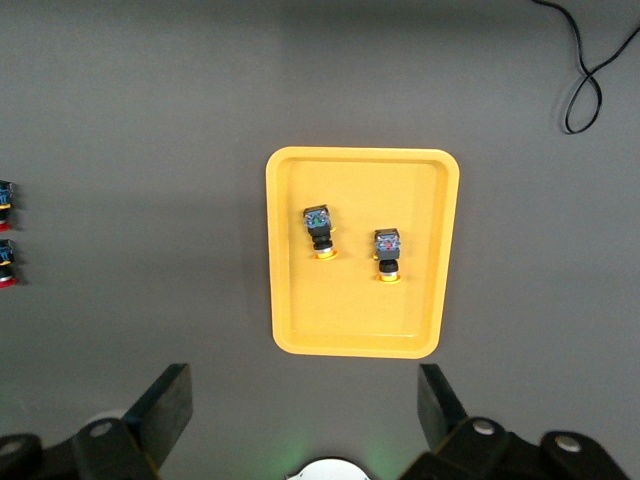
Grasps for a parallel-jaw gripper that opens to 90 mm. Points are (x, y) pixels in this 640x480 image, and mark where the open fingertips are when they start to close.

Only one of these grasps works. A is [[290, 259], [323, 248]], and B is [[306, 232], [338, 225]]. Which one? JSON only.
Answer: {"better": "B", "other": "finger_hits_object"}

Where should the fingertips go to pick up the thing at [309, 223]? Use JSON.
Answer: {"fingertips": [[305, 235], [340, 225]]}

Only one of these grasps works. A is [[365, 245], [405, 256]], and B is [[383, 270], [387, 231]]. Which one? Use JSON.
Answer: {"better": "A", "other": "too_narrow"}

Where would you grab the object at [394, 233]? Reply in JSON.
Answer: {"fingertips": [[368, 255], [403, 252]]}

